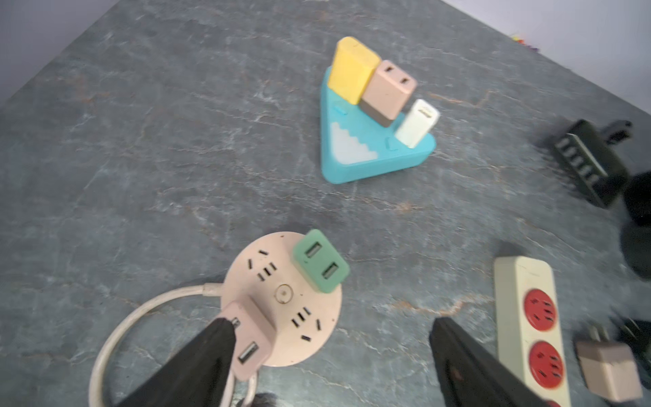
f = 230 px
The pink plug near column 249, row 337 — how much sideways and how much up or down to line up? That's 2.0 inches to the left and 1.9 inches down.
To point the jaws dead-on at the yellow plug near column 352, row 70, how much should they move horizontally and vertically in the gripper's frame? That's 0.9 inches to the right and 3.7 inches up.
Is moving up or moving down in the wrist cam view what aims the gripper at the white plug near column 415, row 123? It's up.
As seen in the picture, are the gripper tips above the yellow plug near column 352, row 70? No.
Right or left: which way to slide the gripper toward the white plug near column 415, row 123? Pretty sure it's right.
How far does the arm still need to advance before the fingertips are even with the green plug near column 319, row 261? About 2.5 inches, forward only.
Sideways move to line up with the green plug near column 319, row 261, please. 0.2 inches to the left, approximately.
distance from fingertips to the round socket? Approximately 4.3 inches.
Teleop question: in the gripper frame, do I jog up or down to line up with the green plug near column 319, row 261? In the end effector's frame, pointing straight at the green plug near column 319, row 261 requires the gripper to move down.
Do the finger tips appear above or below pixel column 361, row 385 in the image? The finger tips appear above pixel column 361, row 385 in the image.
